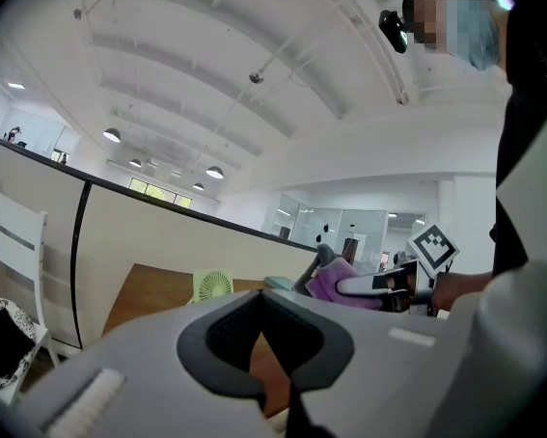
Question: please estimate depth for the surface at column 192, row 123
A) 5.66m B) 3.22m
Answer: B) 3.22m

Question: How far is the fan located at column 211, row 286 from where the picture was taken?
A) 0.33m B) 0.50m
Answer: A) 0.33m

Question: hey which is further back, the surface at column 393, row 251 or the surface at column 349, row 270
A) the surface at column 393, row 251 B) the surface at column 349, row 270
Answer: A) the surface at column 393, row 251

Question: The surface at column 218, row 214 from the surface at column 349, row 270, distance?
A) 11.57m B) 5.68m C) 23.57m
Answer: B) 5.68m

